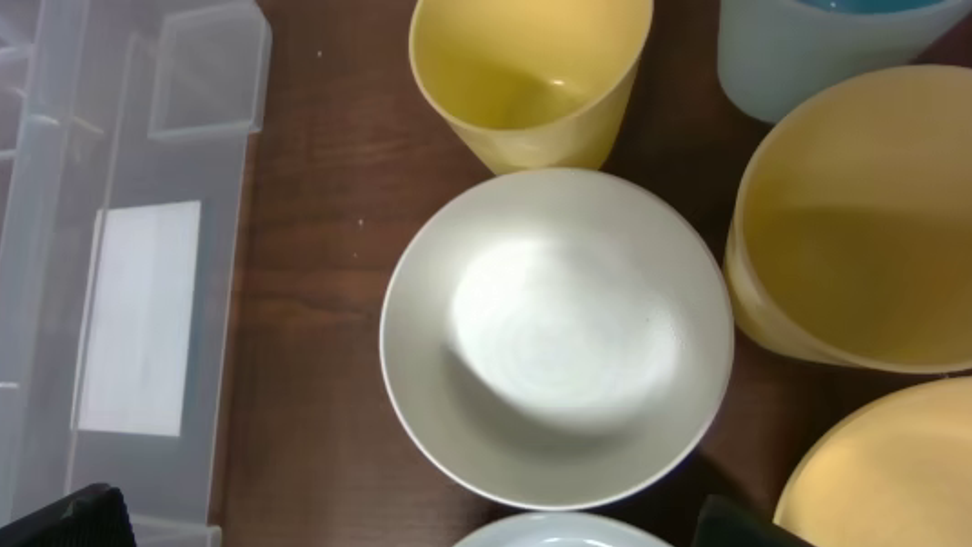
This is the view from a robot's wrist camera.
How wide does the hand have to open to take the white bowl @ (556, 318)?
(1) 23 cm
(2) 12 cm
2
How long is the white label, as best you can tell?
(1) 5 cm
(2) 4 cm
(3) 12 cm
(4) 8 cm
3
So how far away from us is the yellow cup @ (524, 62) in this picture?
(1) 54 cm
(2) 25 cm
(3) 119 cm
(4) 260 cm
2
